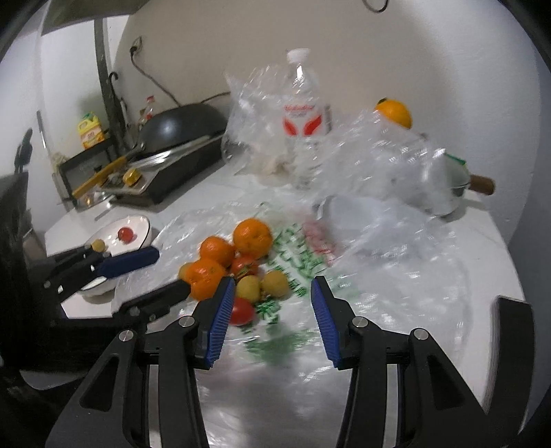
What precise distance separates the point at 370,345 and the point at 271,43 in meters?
0.688

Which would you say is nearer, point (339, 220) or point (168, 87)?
point (339, 220)

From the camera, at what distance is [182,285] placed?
0.136 m

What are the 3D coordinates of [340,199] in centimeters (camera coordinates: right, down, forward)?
(6.3, -2.4, 19.0)

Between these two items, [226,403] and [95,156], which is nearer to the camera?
[226,403]

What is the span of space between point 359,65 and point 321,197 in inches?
18.42

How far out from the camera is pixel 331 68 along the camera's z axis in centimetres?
43.4

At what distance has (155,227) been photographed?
1.112ft

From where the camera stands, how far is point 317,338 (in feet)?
0.474

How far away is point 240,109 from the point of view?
30.2 cm

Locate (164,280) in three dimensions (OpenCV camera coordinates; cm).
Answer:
(-12.3, 6.2, 21.5)

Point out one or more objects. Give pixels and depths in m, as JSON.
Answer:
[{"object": "saucepan", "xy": [447, 186], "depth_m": 0.139}, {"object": "red tomato", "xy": [240, 312], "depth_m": 0.164}]

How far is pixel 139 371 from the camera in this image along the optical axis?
0.170 feet

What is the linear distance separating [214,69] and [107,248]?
25.32 inches

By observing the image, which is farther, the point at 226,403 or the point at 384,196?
the point at 384,196

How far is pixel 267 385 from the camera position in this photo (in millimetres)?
124

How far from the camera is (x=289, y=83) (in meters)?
0.231

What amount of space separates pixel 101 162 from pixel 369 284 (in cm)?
146.4
